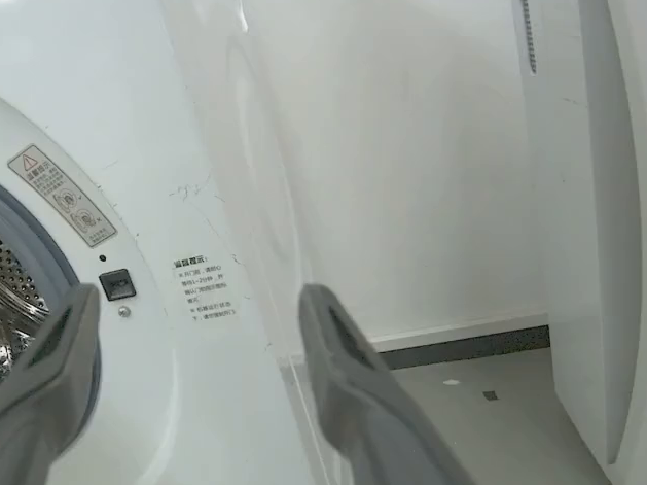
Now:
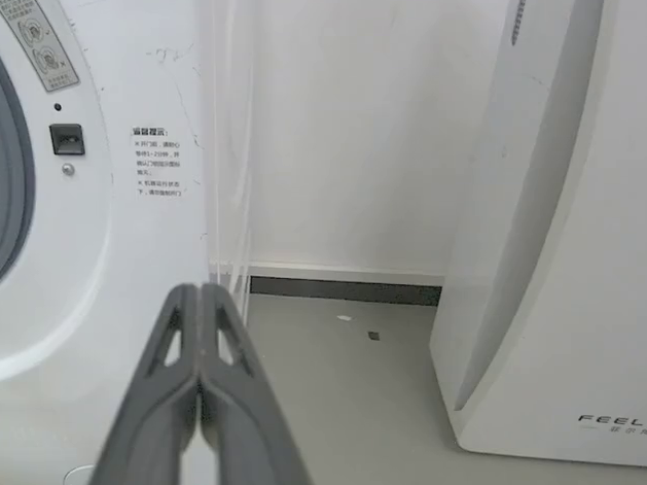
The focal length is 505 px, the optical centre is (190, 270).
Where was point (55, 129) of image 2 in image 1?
[104, 278]
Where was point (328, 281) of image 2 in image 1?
[419, 345]
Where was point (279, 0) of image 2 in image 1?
[291, 94]
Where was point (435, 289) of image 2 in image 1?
[542, 329]
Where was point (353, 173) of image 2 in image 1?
[412, 231]
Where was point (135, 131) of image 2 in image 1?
[176, 264]
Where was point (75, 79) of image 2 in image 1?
[113, 231]
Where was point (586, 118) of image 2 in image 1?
[640, 124]
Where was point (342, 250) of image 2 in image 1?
[424, 310]
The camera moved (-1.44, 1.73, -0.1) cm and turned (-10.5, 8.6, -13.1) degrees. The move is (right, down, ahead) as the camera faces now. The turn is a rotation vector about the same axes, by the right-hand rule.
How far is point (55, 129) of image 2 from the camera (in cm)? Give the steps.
In image 1: (104, 278)
Lens distortion: small
Without the rotation = (104, 278) rotated by (10.5, -8.6, 13.1) degrees = (33, 154)
Disparity in y = 154 - 129 = 25 px
Pixels from centre = 154 - 270 = -116 px
Depth = (focal length * move down - pixels from centre * move ahead) / disparity = (505 * 1.73 - (-116) * (-0.1)) / 25 = (873.65 - 11.6) / 25 = 862.05 / 25 = 34.5 cm
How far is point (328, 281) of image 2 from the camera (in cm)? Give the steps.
In image 1: (419, 345)
Lens distortion: small
Without the rotation = (419, 345) rotated by (10.5, -8.6, 13.1) degrees = (319, 289)
Disparity in x = 319 - 328 = -9 px, too small to triangulate
Depth by eye ≈ 94.3 cm
